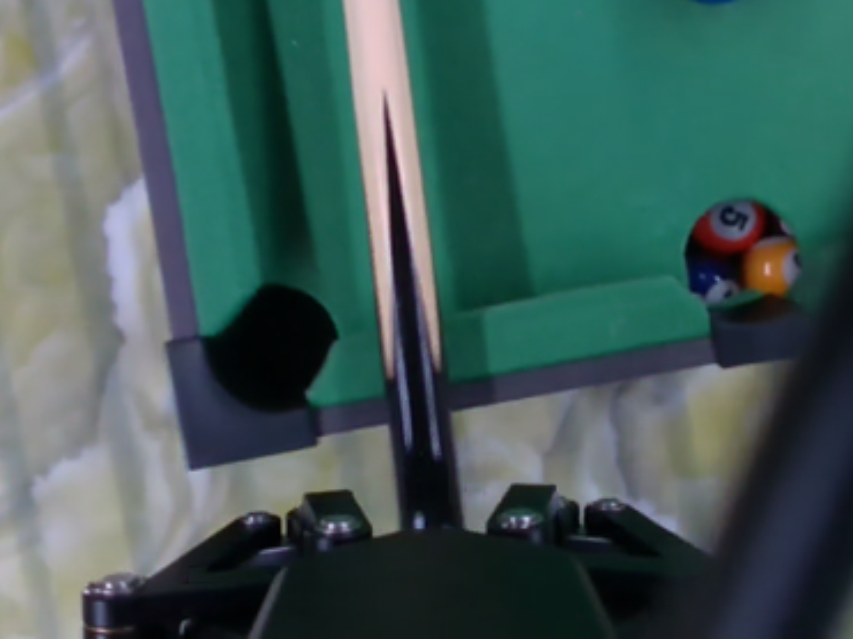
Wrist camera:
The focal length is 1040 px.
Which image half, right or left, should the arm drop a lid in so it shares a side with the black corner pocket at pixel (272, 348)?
Left.

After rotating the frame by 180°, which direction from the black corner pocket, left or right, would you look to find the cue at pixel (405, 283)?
Left.

